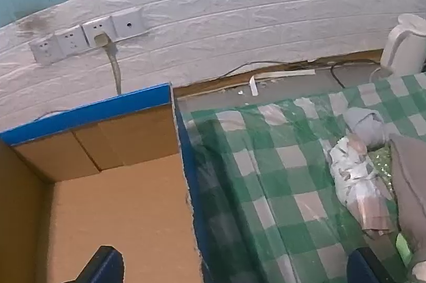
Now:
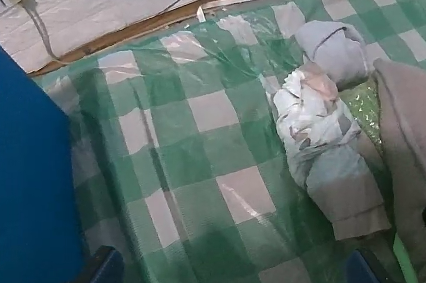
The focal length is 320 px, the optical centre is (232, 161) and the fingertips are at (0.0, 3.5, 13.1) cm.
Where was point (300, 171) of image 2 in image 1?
[343, 193]
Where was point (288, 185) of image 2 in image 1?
[335, 203]
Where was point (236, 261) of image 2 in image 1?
[305, 241]
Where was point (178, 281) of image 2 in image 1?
[273, 248]
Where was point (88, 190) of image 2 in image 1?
[212, 194]
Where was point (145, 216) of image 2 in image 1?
[253, 211]
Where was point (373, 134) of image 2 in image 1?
[385, 179]
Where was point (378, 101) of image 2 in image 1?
[390, 159]
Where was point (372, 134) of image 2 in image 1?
[385, 179]
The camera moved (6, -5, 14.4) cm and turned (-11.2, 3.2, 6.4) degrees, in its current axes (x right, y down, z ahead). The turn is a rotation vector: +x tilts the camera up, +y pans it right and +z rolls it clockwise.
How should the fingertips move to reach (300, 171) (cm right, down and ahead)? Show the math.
Same point in image 1: (343, 193)
Lens distortion: small
Without the rotation = (343, 193) rotated by (11.2, -3.2, -6.4) degrees = (323, 119)
Parallax in y = 119 - 171 = -52 px
Pixels from centre = 119 - 161 = -42 px
Depth = (focal length × move down - pixels from centre × move ahead) / parallax = (320 × (-5) - (-42) × 14.4) / (-52) = (-1600 - (-604.8)) / (-52) = -995.2 / (-52) = 19.1 cm
Right of the camera = (x - centre x) × depth / focal length = (300 - 232) × 19.1 / 320 = 4.1 cm
Down from the camera = (y - centre y) × depth / focal length = (171 - 161) × 19.1 / 320 = 0.6 cm
Offset = (right, down, depth) - fingertips = (4.1, 0.6, 19.1) - (0.0, 3.5, 13.1) = (4.1, -2.9, 6.0) cm
Between the fingers? no
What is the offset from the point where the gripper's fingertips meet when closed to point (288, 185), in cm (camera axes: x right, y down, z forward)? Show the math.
Same point in image 1: (335, 203)
Lens distortion: small
Without the rotation = (335, 203) rotated by (11.2, -3.2, -6.4) degrees = (316, 130)
Parallax in y = 130 - 185 = -55 px
Pixels from centre = 130 - 161 = -31 px
Depth = (focal length × move down - pixels from centre × move ahead) / parallax = (320 × (-5) - (-31) × 14.4) / (-55) = (-1600 - (-446.4)) / (-55) = -1153.6 / (-55) = 21.0 cm
Right of the camera = (x - centre x) × depth / focal length = (288 - 232) × 21.0 / 320 = 3.7 cm
Down from the camera = (y - centre y) × depth / focal length = (185 - 161) × 21.0 / 320 = 1.6 cm
Offset = (right, down, depth) - fingertips = (3.7, 1.6, 21.0) - (0.0, 3.5, 13.1) = (3.7, -1.9, 7.9) cm
Between the fingers? no
